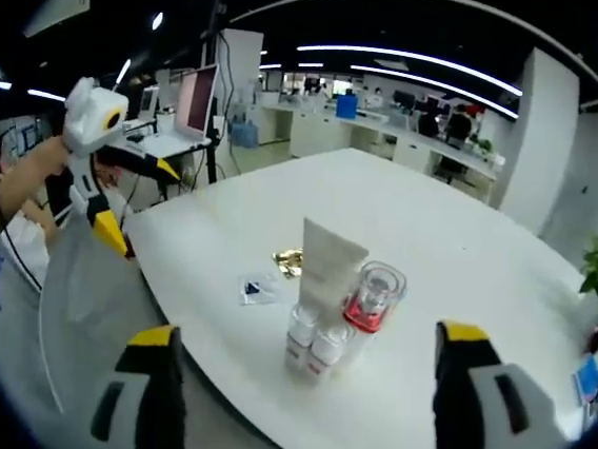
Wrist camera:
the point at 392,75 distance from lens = 4242mm
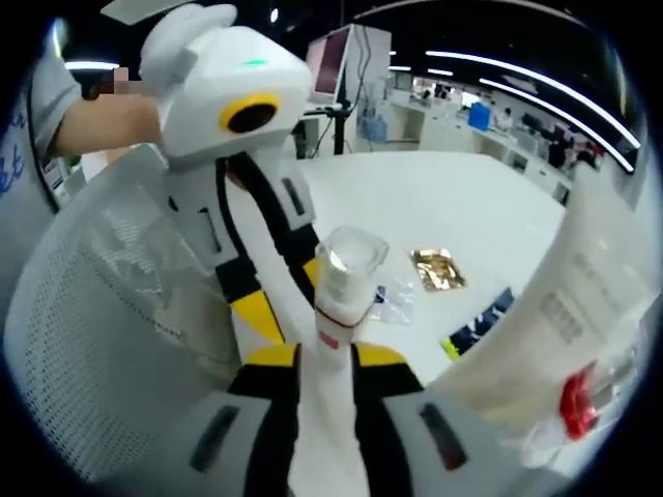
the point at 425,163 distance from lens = 536mm
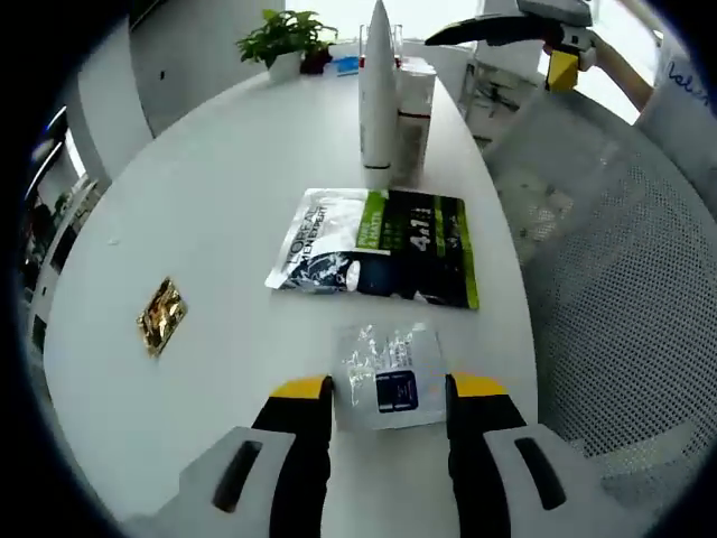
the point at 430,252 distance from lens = 183mm
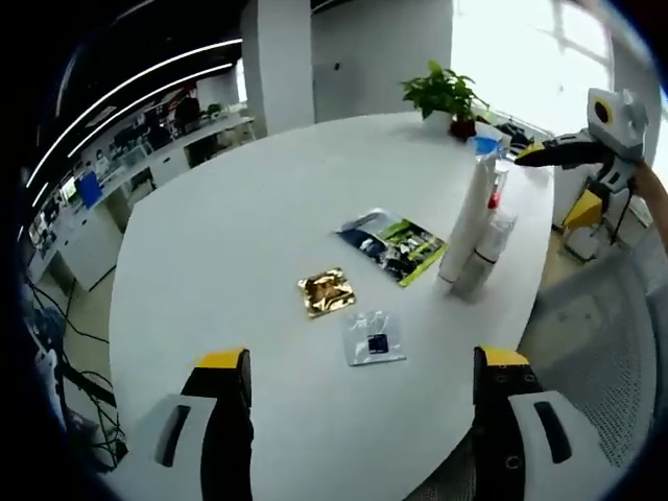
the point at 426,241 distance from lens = 342mm
